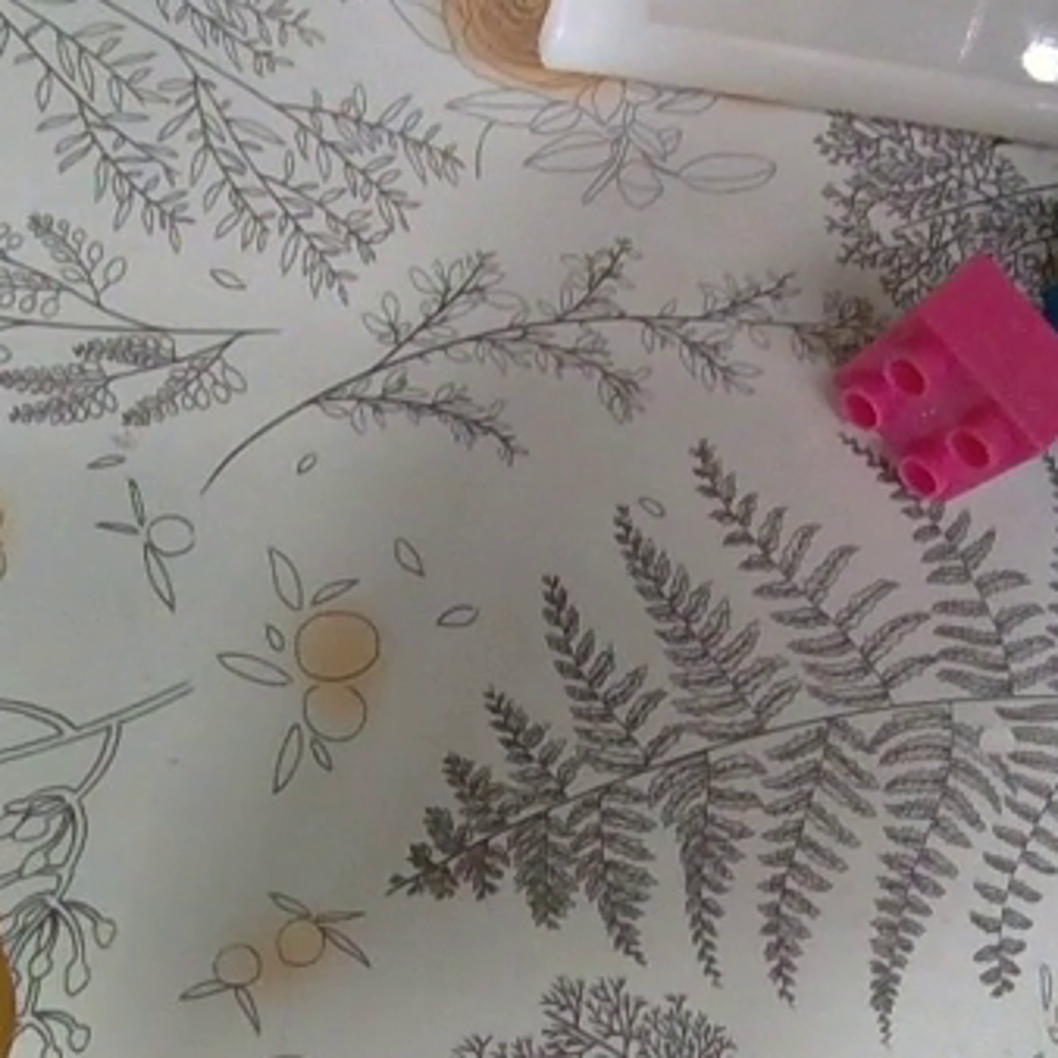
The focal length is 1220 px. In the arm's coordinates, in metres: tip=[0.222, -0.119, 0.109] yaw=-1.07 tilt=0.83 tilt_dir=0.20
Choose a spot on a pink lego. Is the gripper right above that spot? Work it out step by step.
Pink lego: at (968, 389)
Where the gripper would land: (410, 939)
Offset right in the picture ≈ 0.085 m
Offset up in the picture ≈ 0.084 m
Picture right, in the arm's axes = (cos(yaw), sin(yaw)) = (cos(-1.07), sin(-1.07)) = (0.480, -0.877)
Picture up, in the arm's axes = (-sin(yaw), cos(yaw)) = (0.877, 0.480)
Move = offset right * picture right + offset up * picture up = 0.085 * (0.480, -0.877) + 0.084 * (0.877, 0.480) = (0.114, -0.034) m
Goal = tip + move = (0.222, -0.119) + (0.114, -0.034) = (0.336, -0.153) m
Length of the move = sqrt(0.114^2 + (-0.034)^2) = 0.119 m
Lined up (within 0.02 m)? 0.119 >= 0.02, so no
